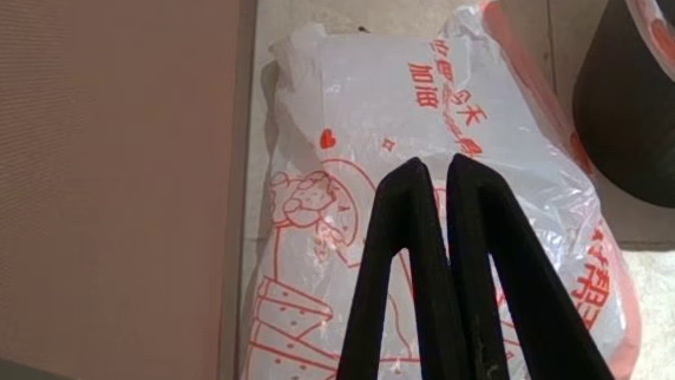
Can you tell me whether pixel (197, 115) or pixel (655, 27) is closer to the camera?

pixel (655, 27)

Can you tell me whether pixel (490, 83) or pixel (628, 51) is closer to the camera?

pixel (628, 51)

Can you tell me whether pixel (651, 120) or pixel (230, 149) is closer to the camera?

pixel (651, 120)

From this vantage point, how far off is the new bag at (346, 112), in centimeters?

about 63.1 centimeters

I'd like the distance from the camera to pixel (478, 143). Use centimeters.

about 64.0 centimeters

